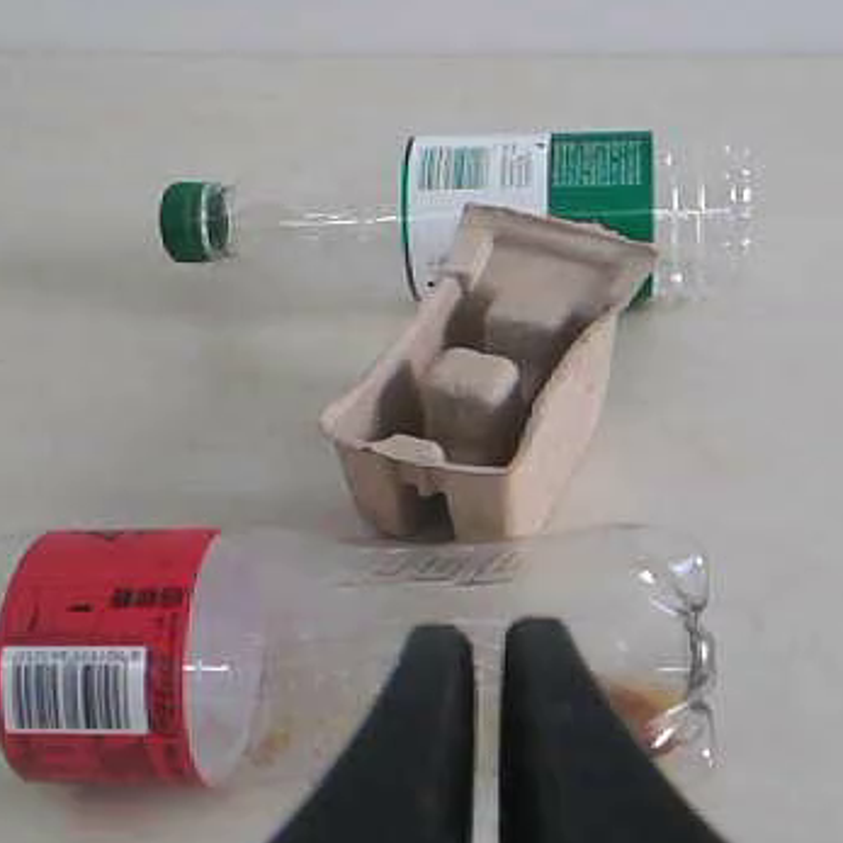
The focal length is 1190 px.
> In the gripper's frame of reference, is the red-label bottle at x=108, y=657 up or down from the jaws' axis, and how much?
81 mm down
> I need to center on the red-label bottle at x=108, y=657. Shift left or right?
left
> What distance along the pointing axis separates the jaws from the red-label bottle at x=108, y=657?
135 mm
